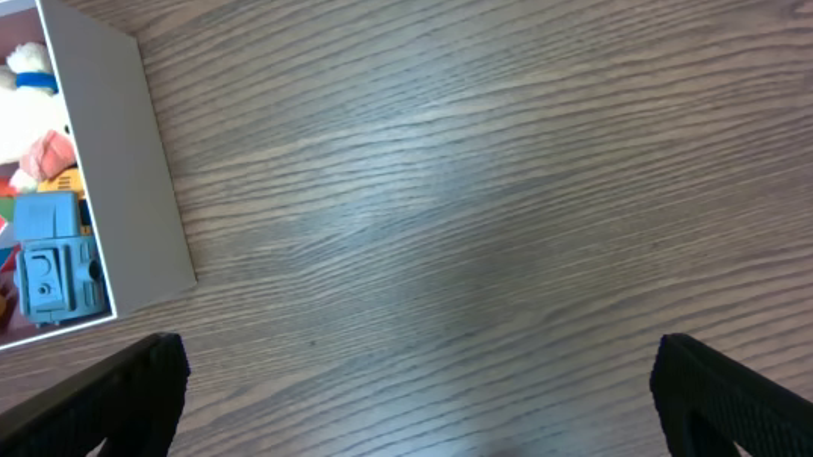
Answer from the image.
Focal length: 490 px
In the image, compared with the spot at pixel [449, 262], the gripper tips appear lower.
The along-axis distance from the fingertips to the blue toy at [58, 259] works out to 6.9 in.
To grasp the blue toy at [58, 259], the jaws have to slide left.
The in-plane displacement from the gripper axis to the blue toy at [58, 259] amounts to 8.5 in left and 3.7 in down.
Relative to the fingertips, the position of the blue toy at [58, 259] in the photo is higher.
